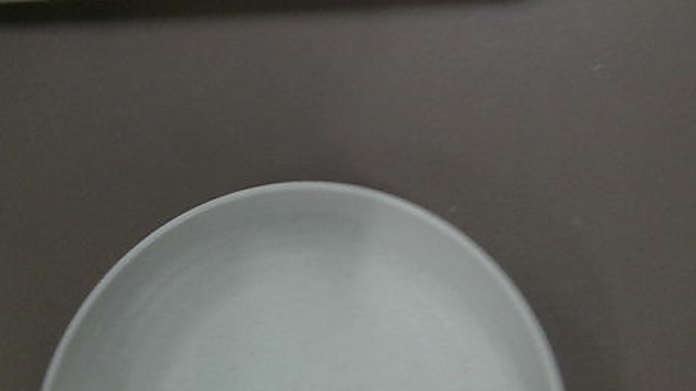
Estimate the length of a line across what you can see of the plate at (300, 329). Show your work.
Physical size ≈ 18.6 cm
Opposite edges: (52, 362), (553, 362)
Apparent size = 553 − 52 = 501 px
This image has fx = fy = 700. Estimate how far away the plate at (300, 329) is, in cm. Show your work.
Distance = focal length × physical size ÷ apparent size = 700 × 18.6 ÷ 501 = 26.0 cm
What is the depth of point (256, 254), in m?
0.287
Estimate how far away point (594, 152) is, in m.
0.302
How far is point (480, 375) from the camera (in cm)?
27.7
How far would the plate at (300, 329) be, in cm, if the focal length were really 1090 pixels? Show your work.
Distance = focal length × physical size ÷ apparent size = 1090 × 18.6 ÷ 501 = 40.5 cm
